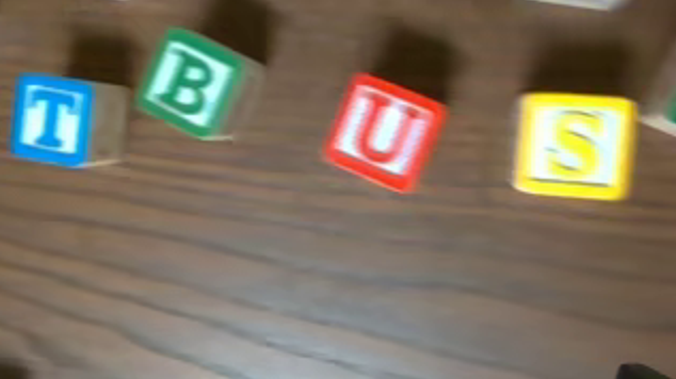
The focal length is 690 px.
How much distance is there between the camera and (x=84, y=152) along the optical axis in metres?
0.24

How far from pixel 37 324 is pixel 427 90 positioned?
185mm

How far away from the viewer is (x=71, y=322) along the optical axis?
27.7 centimetres

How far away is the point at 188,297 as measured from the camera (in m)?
0.27

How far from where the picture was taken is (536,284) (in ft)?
0.81

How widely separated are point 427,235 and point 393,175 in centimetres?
4.0

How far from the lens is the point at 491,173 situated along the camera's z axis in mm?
246

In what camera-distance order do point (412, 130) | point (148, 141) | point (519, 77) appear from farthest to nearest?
1. point (148, 141)
2. point (519, 77)
3. point (412, 130)

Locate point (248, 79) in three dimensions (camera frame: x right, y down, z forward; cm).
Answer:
(-3.1, -3.8, 23.9)

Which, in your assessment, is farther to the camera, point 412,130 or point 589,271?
point 589,271

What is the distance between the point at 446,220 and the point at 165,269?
110mm

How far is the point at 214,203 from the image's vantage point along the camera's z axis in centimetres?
26.2

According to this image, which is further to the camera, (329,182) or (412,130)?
(329,182)

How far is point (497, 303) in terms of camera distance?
0.25m

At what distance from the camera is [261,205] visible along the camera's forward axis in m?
0.26

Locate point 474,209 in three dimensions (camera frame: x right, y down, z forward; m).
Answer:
(0.047, 0.007, 0.248)

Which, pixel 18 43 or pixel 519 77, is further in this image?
pixel 18 43

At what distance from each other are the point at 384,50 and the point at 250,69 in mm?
48

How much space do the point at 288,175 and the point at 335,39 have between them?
0.171ft

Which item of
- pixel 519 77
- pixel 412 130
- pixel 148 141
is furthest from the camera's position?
pixel 148 141

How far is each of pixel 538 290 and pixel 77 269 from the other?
6.97 inches

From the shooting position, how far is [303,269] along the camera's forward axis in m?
0.26

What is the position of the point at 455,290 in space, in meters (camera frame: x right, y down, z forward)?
(0.041, 0.036, 0.252)
